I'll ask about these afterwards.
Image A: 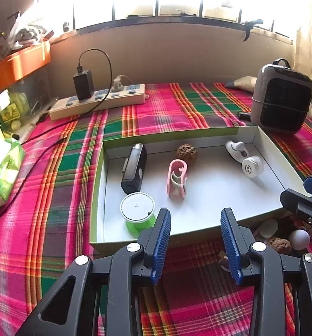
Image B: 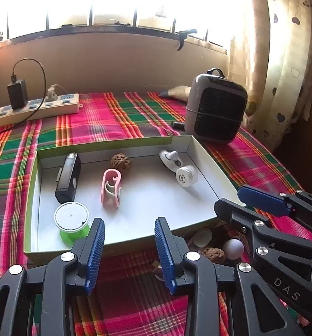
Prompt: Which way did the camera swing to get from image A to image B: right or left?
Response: right

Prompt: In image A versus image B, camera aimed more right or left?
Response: left

